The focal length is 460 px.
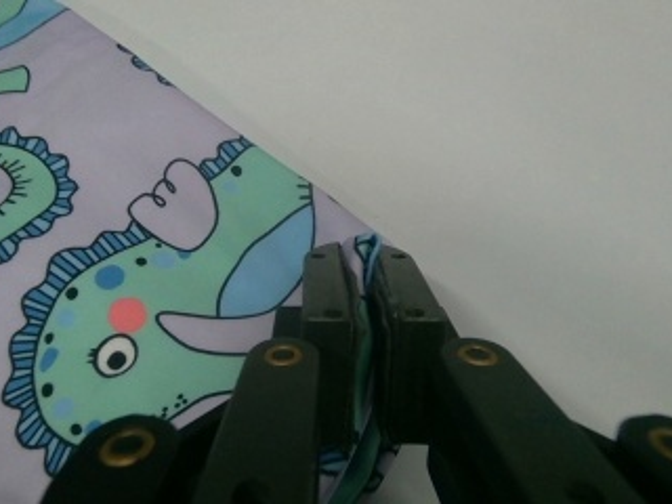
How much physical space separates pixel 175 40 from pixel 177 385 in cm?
12.4

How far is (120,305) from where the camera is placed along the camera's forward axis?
0.104m

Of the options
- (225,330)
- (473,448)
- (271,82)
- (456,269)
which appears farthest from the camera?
(271,82)

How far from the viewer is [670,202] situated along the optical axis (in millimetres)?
132

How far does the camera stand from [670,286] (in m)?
0.121

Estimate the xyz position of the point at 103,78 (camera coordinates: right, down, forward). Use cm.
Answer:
(-7.0, -5.3, 13.5)

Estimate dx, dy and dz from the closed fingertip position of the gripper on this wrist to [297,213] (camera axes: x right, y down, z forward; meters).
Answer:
(-0.014, -0.016, 0.001)

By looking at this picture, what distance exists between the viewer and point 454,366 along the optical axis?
0.068m

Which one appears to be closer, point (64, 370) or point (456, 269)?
point (64, 370)

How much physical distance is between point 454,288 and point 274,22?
0.369 ft

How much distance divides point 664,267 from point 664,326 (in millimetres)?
17

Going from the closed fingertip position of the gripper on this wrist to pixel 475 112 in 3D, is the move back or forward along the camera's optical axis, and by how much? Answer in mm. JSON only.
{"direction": "forward", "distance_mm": 31}

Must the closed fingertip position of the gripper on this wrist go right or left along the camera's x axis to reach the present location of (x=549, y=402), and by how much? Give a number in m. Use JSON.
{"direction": "right", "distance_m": 0.024}

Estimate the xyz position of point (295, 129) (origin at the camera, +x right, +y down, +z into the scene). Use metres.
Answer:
(-0.013, -0.038, 0.140)

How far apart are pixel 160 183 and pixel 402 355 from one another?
8.3cm

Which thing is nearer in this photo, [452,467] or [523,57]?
[452,467]

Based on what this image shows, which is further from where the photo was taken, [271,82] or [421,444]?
[271,82]

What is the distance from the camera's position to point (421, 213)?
5.05 inches

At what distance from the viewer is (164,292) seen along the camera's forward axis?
0.107 metres

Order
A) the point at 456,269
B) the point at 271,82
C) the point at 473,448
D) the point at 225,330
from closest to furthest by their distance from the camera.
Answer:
the point at 473,448, the point at 225,330, the point at 456,269, the point at 271,82

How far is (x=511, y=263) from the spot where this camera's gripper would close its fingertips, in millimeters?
44

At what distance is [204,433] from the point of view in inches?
2.45

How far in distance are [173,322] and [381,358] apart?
52 millimetres

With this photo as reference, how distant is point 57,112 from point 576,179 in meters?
0.151

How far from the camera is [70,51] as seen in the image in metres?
0.140

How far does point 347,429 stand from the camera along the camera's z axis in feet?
0.243

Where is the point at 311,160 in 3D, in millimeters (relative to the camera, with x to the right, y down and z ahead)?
(-7, -27, 135)
